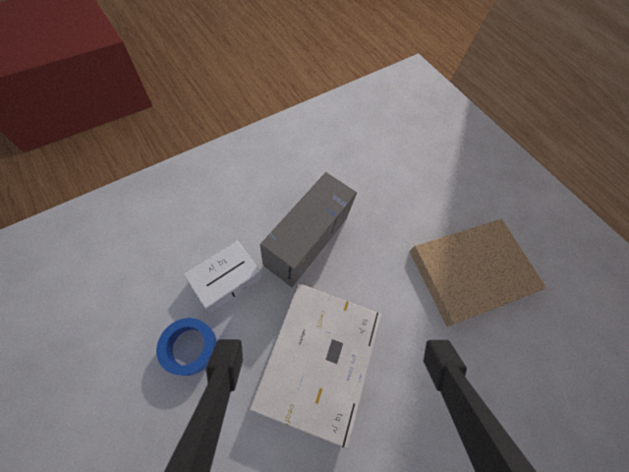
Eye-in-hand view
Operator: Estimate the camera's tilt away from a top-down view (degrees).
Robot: 25°.
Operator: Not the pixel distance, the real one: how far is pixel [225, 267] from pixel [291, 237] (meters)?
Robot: 0.073 m.
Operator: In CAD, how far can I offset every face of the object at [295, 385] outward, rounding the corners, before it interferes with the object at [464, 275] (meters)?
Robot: 0.068 m.
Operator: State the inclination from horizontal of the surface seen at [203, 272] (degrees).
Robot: 0°.
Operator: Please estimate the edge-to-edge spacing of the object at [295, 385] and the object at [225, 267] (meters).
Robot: 0.039 m.
